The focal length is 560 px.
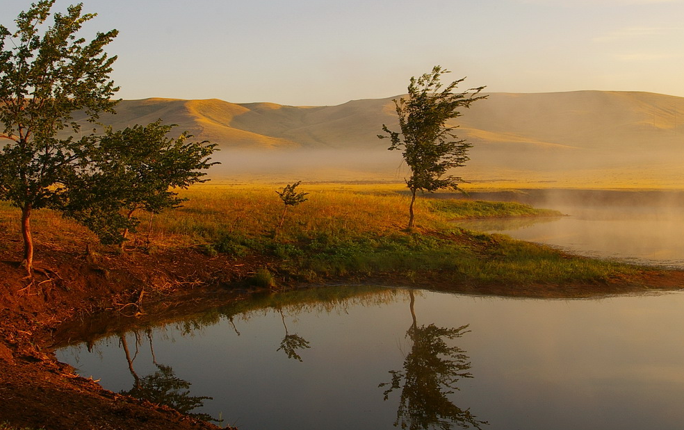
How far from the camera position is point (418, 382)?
10320 mm

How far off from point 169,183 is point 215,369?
313 inches

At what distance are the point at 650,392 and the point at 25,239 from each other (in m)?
13.7

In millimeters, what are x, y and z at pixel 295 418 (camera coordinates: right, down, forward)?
(-731, 3202, 8784)

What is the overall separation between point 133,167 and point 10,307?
4.37 m

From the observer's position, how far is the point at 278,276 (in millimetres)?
18489

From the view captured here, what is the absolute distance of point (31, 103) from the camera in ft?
40.2

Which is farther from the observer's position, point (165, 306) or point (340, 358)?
point (165, 306)

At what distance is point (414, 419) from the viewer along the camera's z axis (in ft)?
29.1

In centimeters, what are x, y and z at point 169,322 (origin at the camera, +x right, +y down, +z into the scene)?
(-431, 268, 1377)

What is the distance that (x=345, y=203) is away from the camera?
30680 mm

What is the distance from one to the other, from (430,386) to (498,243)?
1519 cm

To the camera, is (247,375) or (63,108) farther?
(63,108)

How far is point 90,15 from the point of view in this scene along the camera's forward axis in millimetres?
12426

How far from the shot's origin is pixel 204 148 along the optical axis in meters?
17.9

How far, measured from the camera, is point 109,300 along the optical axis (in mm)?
14504

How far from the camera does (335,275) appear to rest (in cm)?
1908

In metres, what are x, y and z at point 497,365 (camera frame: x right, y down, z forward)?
(3.06, 2.97, 11.17)

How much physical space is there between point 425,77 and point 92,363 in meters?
19.6

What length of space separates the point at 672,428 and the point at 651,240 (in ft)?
69.6

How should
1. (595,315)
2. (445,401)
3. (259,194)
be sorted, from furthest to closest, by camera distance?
(259,194)
(595,315)
(445,401)

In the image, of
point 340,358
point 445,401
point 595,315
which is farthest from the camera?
point 595,315

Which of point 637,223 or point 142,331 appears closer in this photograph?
point 142,331
